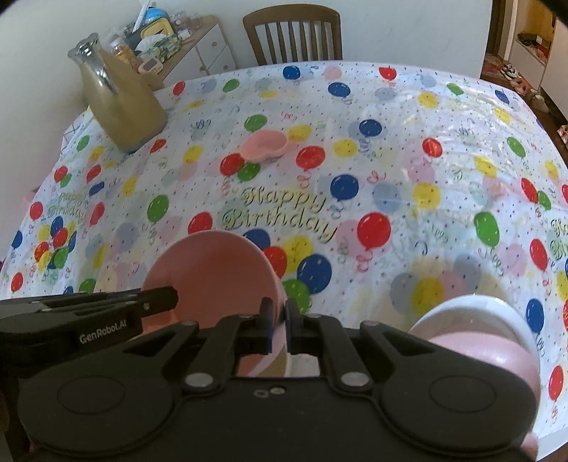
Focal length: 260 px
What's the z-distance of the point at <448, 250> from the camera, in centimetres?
Somewhere near 28 cm.
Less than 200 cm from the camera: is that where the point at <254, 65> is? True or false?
true
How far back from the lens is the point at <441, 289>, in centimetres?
26 cm from the camera.
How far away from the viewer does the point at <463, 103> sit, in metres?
0.38 m, roughly.
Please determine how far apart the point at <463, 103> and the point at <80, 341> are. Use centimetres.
Somewhere around 64 cm.
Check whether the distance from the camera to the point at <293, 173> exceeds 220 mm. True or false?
true
